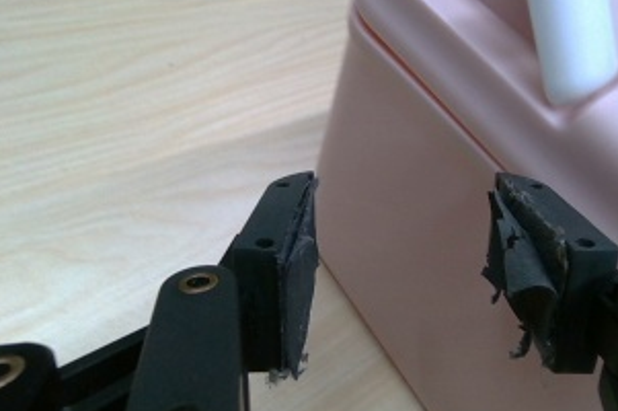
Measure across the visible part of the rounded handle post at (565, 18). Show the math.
Real size ≈ 1.9 cm
Edges: (533, 24), (608, 12)
Size in pixels = √((608 - 533)² + (24 - 12)²) = 76 px
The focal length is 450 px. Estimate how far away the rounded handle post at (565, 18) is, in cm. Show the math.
Distance = focal length · real size / size in pixels = 450 · 1.9 / 76 = 11.2 cm
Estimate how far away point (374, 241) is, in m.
0.189
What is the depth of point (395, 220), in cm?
17.5
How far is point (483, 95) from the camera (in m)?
0.133
